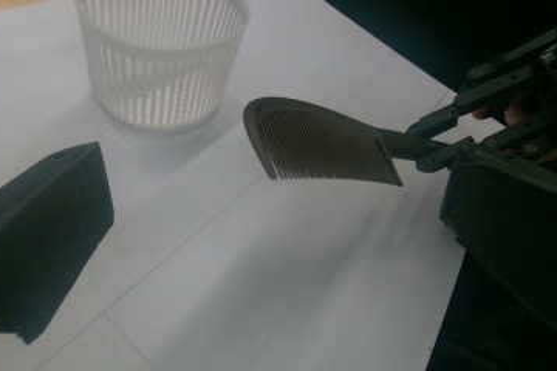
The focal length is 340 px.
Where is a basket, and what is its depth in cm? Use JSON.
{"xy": [160, 59], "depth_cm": 23.2}
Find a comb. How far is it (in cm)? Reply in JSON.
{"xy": [322, 142], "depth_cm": 17.2}
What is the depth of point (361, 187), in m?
0.345
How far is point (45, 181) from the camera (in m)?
0.065
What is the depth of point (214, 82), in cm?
29.0
